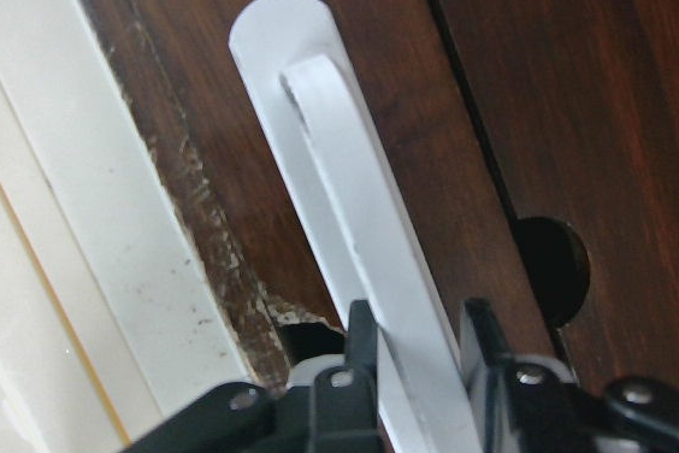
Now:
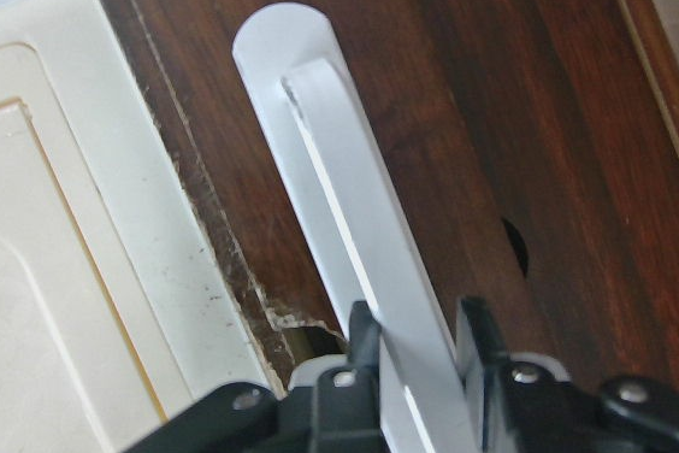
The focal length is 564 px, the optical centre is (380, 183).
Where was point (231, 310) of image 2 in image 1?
[226, 336]
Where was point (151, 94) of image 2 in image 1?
[117, 58]
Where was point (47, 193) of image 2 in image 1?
out of view
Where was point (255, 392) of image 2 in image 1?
on the gripper
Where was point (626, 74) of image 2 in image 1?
out of view
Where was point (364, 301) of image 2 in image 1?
moved
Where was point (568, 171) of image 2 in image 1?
[644, 166]
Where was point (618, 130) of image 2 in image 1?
out of view
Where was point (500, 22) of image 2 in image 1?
out of view
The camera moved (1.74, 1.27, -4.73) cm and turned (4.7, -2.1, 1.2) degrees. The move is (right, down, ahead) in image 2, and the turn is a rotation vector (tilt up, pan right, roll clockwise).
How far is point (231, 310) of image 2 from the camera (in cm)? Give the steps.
Match in image 1: (226, 336)
Lens distortion: small
Corrected for the turn = (226, 336) rotated by (-4.7, 2.1, -1.2) degrees = (248, 388)
Shift in y = 388 − 310 = 78 px
Pixels from centre = 388 − 183 = 205 px
Depth = (focal length × move down − pixels from centre × move ahead) / shift = (564 × 1.27 − 205 × (-4.73)) / 78 = (716.28 − (-969.65)) / 78 = 1685.93 / 78 = 21.6 cm
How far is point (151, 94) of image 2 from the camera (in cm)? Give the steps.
Match in image 1: (117, 58)
Lens distortion: small
Corrected for the turn = (117, 58) rotated by (-4.7, 2.1, -1.2) degrees = (143, 113)
Shift in y = 113 − 94 = 19 px
Pixels from centre = 113 − 183 = -70 px
Depth = (focal length × move down − pixels from centre × move ahead) / shift = (564 × 1.27 − (-70) × (-4.73)) / 19 = (716.28 − 331.1) / 19 = 385.18 / 19 = 20.3 cm
